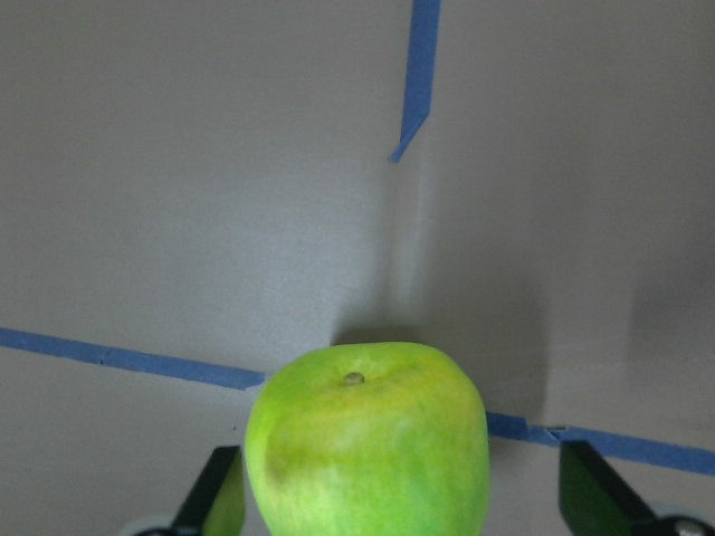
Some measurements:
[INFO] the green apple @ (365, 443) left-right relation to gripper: left
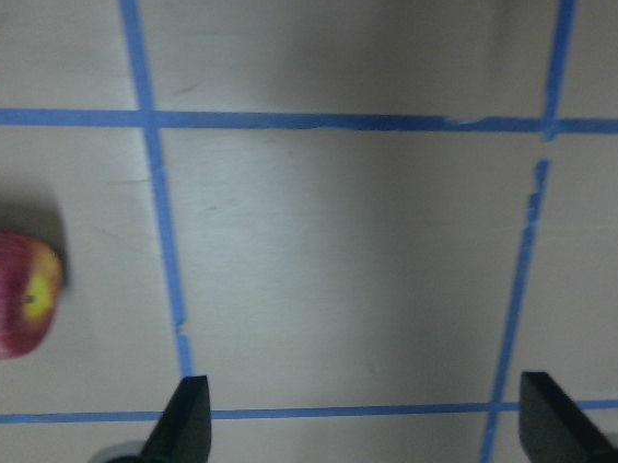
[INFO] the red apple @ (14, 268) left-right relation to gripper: left
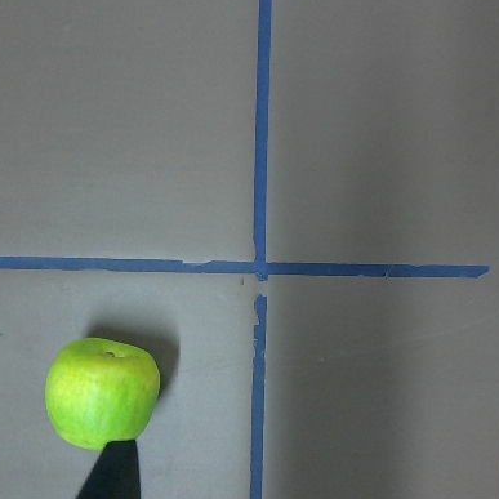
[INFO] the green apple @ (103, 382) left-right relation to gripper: left
